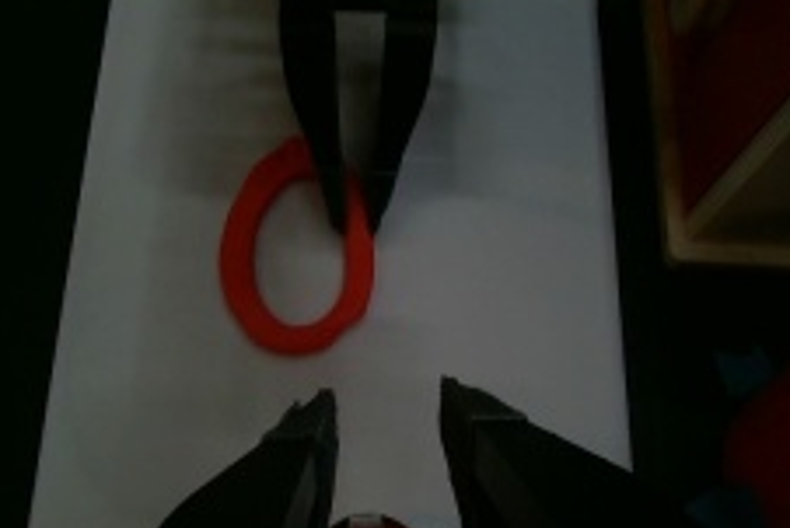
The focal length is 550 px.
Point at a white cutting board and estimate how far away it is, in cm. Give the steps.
Pixel: (494, 243)
Edges: (60, 331), (623, 419)
Size in pixels = √((623 - 60)² + (419 - 331)²) = 570 px
True size ≈ 24.8 cm
Distance from the camera = focal length × true size / size in pixels = 550 × 24.8 / 570 = 23.9 cm
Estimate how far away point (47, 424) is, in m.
0.235
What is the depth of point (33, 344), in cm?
24.3
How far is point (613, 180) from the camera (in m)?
0.253
